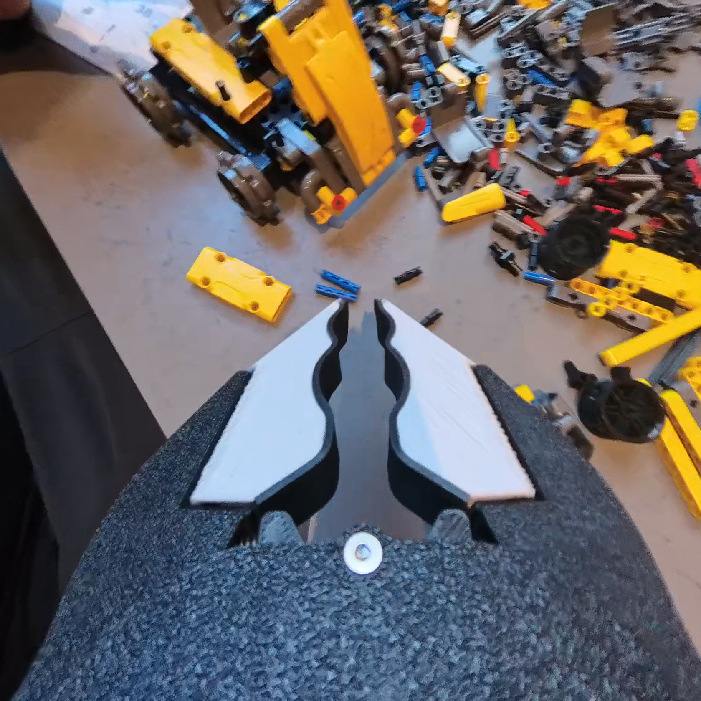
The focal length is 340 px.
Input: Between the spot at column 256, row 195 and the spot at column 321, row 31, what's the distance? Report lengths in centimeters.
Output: 7.5 centimeters
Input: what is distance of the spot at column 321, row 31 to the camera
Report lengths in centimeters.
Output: The depth is 13.7 centimeters.
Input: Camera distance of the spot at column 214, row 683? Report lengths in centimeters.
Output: I'd estimate 4.2 centimeters.
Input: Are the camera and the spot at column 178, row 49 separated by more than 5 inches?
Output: Yes
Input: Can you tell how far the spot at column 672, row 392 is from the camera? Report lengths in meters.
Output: That's 0.169 meters.
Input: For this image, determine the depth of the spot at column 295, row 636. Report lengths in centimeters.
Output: The camera is 4.5 centimeters from the spot at column 295, row 636.
